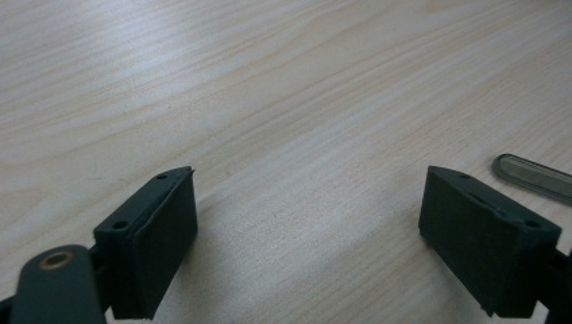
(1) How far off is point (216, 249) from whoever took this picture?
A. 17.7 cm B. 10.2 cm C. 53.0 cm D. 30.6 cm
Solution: B
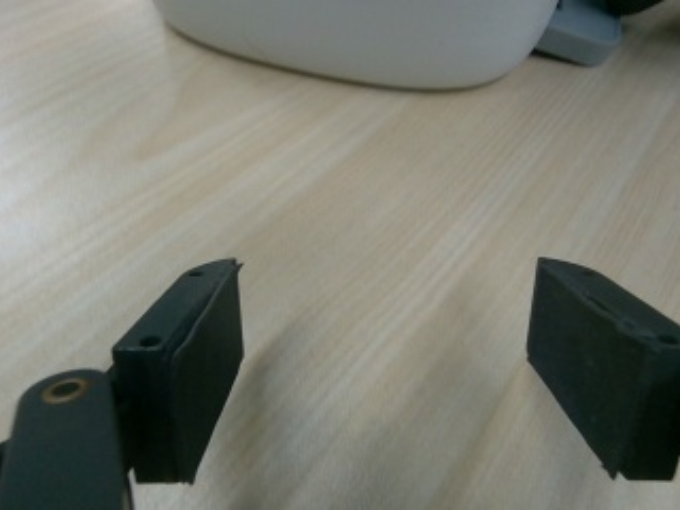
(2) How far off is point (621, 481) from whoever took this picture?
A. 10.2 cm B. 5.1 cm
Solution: A
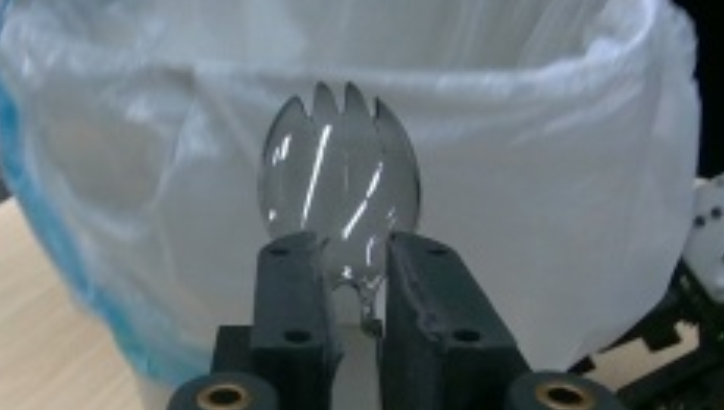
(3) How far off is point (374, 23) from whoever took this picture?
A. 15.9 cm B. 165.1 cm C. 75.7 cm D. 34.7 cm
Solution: D
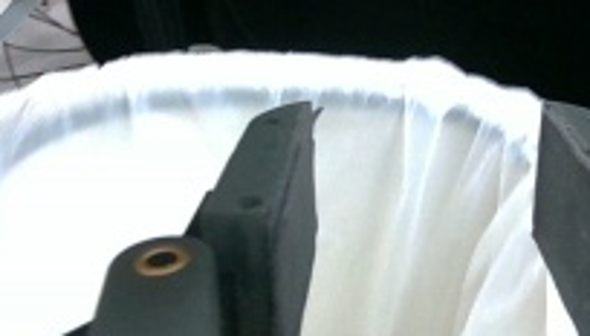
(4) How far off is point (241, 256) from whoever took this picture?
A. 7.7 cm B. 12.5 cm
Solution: A
